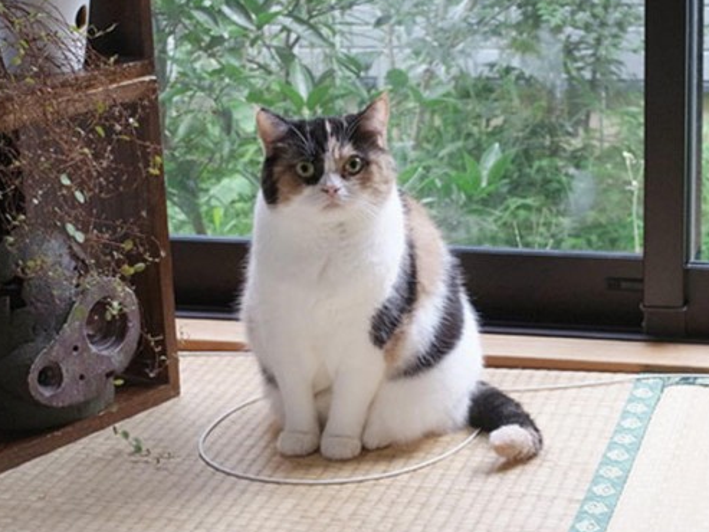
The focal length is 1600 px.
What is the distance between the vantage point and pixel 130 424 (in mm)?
2569

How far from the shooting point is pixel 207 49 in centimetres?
299

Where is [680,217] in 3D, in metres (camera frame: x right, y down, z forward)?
(0.56, -0.08, 2.75)

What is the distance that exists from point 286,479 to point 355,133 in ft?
1.69

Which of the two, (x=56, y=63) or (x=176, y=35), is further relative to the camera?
(x=176, y=35)

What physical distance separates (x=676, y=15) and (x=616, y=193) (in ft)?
1.17

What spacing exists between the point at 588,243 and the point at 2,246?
107 cm

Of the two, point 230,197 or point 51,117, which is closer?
point 51,117

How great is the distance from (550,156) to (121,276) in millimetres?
810

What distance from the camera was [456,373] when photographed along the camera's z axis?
7.99 ft

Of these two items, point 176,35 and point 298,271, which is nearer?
point 298,271

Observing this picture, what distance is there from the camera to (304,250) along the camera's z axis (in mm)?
2337

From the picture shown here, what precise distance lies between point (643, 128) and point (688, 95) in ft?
0.35

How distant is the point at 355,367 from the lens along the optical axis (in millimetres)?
2355

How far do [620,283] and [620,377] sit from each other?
263 mm

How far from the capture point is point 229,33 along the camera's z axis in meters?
2.97

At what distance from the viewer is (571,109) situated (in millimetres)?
2824

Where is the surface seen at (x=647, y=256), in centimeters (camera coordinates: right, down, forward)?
(51, -2, 279)

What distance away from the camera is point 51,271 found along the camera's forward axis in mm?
2411

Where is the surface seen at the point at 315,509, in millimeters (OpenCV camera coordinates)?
(-54, 339, 2220)

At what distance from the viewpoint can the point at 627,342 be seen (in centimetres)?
279
